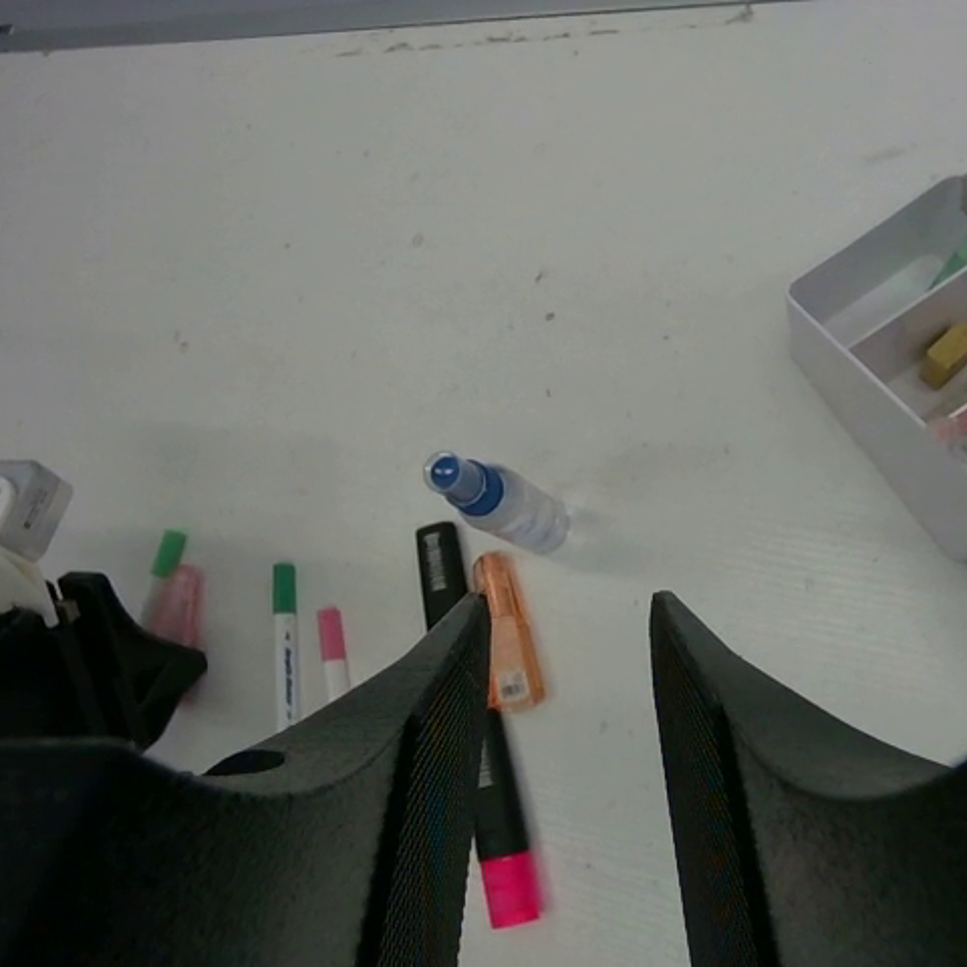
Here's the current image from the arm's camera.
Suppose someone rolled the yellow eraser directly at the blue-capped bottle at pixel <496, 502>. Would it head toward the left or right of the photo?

left

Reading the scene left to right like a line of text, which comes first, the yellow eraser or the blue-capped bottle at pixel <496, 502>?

the blue-capped bottle

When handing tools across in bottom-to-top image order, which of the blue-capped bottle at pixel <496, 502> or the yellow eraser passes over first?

the blue-capped bottle

